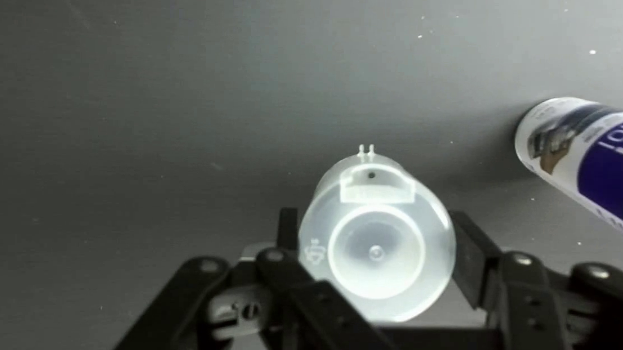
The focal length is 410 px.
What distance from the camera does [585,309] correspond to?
11.5 centimetres

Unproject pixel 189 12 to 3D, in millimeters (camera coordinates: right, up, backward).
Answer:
(-95, 127, -323)

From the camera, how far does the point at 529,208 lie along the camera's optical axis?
346 mm

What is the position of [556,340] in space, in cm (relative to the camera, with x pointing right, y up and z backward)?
(4.9, -3.3, -8.3)

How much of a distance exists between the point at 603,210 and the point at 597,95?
0.461 feet

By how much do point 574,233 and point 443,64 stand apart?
0.18m

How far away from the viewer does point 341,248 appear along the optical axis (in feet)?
0.51

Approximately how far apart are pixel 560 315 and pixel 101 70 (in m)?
0.36

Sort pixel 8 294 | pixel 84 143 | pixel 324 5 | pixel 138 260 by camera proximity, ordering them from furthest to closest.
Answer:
pixel 8 294, pixel 138 260, pixel 84 143, pixel 324 5

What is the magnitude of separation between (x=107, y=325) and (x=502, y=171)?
41.3 centimetres

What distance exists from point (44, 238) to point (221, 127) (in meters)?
0.22

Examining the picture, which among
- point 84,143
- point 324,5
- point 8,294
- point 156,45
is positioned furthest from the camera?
point 8,294

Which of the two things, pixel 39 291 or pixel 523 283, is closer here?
pixel 523 283

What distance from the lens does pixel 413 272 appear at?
0.16 metres

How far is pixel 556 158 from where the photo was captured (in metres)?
0.26

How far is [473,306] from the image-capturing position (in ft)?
0.45

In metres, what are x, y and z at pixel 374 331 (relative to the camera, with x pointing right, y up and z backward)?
(0.013, -0.032, -0.083)

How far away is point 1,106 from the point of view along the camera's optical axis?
362mm

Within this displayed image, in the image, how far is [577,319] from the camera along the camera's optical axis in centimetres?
11.6

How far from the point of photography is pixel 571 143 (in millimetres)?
251

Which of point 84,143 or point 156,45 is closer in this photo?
point 156,45

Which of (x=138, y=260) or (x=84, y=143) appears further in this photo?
(x=138, y=260)

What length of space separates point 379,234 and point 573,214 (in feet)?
0.88
